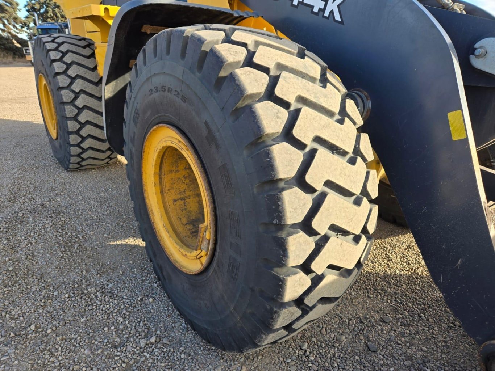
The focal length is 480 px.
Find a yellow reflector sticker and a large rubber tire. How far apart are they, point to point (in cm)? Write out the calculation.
Yellow reflector sticker: pixel (457, 125), depth ~ 230.1 cm
Large rubber tire: pixel (257, 178), depth ~ 216.8 cm
Offset in the image plane ~ 98.7 cm
Depth offset = 230.1 - 216.8 = 13.3 cm
Straight-line distance = sqrt(offset in the image plane**2 + depth offset**2) = sqrt(98.7**2 + 13.3**2) = 99.6 cm
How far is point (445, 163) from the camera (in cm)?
237.3
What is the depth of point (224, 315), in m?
2.597
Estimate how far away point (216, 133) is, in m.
2.328
